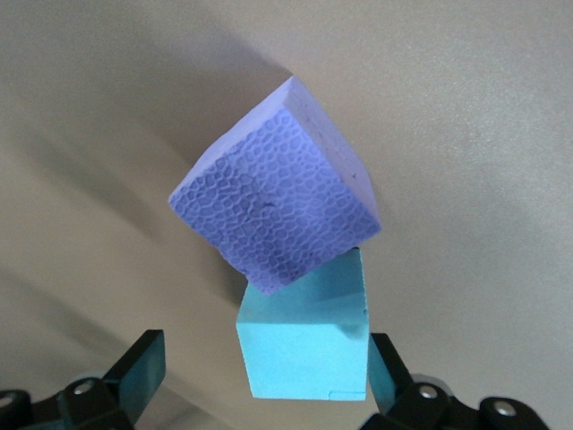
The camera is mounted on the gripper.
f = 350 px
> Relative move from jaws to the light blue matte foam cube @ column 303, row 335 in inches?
Head 0.7 in to the right, 0.4 in up and 0.2 in back.
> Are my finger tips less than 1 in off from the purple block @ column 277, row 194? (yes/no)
No
